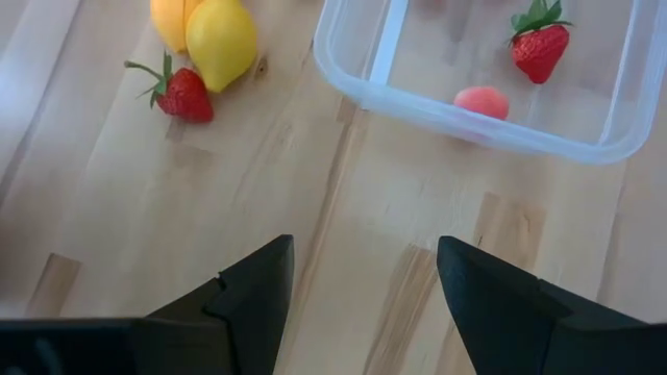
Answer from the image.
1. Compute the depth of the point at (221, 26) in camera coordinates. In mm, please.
204
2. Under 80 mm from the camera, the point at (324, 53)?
No.
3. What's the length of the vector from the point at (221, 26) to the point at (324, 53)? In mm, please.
81
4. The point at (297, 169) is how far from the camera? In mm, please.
228
